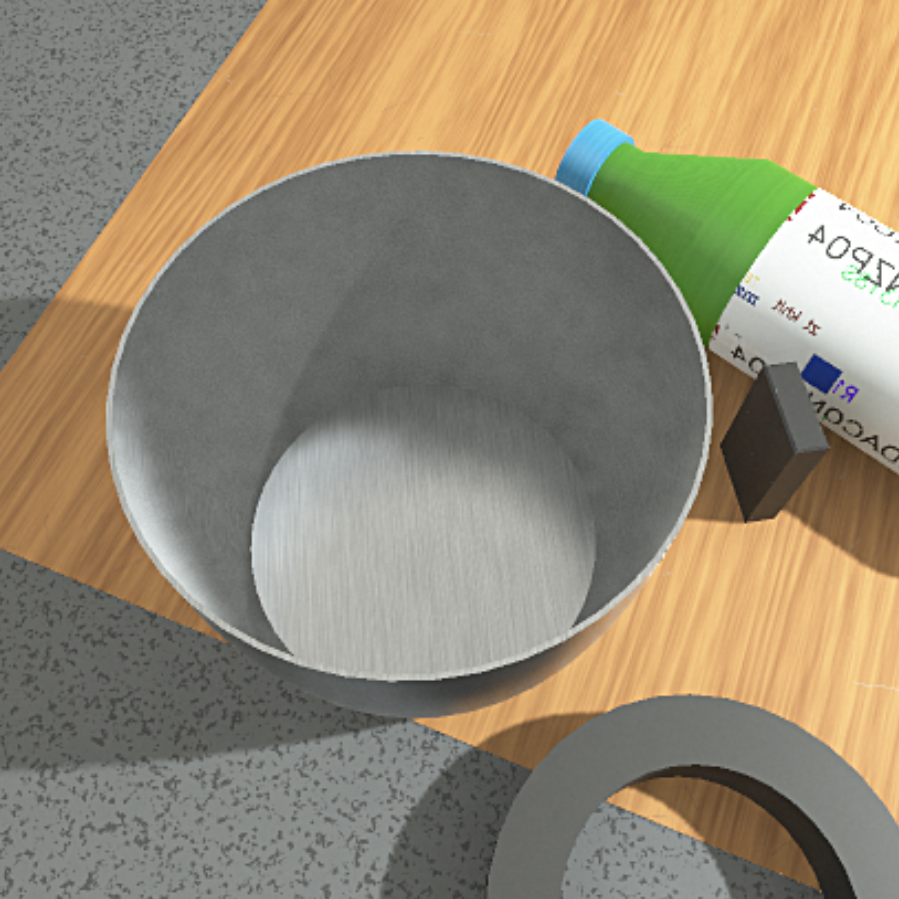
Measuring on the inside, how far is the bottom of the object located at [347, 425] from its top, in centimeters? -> Roughly 10.0 centimeters
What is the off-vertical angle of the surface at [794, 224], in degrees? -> Roughly 83°
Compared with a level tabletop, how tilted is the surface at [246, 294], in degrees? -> Roughly 86°
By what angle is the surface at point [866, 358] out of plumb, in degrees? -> Roughly 40°
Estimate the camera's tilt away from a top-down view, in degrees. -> Roughly 26°
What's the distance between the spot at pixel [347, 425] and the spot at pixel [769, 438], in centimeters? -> Roughly 13.7 centimeters
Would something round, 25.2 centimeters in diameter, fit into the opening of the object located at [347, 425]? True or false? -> False
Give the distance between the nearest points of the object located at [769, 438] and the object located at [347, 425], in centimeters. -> Roughly 3.7 centimeters
